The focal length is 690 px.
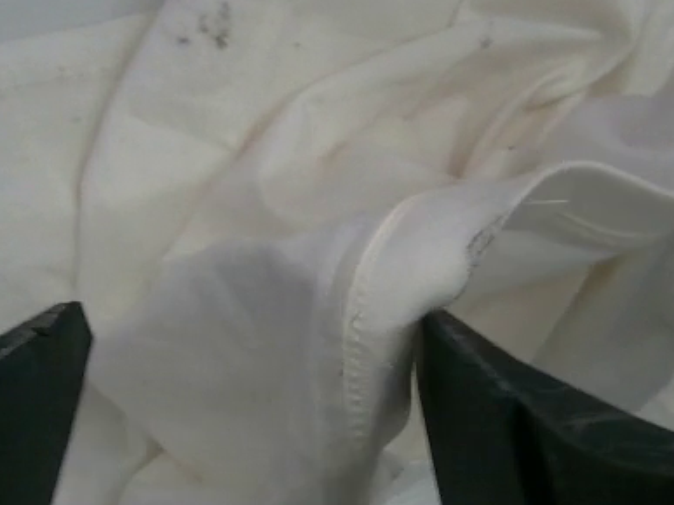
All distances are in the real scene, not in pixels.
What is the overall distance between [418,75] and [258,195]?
0.080 metres

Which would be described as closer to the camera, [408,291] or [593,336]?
[408,291]

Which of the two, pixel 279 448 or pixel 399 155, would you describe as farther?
pixel 399 155

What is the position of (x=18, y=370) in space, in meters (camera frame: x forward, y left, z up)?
(0.109, 0.053, -0.020)

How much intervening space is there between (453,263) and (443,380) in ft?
0.082

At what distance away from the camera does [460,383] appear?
0.376 feet

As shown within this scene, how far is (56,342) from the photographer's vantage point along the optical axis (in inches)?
5.03

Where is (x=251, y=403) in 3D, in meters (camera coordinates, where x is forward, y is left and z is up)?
(0.165, 0.021, -0.036)

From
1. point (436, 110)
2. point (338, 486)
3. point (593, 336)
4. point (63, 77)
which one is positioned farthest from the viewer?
point (436, 110)

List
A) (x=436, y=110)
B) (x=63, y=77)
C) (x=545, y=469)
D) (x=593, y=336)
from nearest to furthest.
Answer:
1. (x=545, y=469)
2. (x=593, y=336)
3. (x=63, y=77)
4. (x=436, y=110)

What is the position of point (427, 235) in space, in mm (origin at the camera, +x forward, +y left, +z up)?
(139, -18, 3)

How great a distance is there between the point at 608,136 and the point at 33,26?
0.214 m

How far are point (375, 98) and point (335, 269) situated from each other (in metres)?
0.143

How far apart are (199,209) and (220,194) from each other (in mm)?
11

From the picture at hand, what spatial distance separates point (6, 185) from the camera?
0.798ft

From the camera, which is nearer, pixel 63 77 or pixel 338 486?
pixel 338 486

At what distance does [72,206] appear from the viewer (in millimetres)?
255

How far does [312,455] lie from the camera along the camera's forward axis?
0.473ft

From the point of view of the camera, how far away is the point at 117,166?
24.5 centimetres

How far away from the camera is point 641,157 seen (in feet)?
0.633

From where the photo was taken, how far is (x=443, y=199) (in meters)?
0.149

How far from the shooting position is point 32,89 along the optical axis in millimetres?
244
